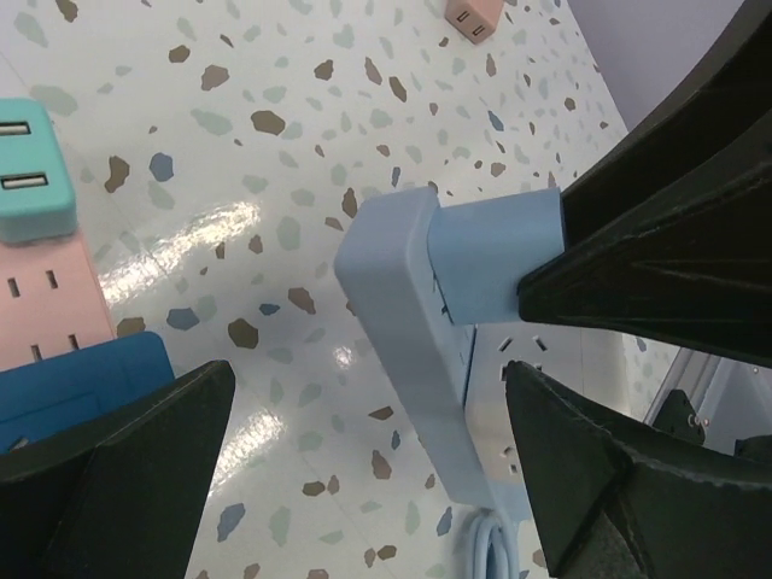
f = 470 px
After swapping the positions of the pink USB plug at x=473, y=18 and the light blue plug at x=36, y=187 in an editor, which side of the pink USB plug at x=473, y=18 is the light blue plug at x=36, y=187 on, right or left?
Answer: right
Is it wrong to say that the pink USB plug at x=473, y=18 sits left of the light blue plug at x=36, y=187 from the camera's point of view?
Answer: yes
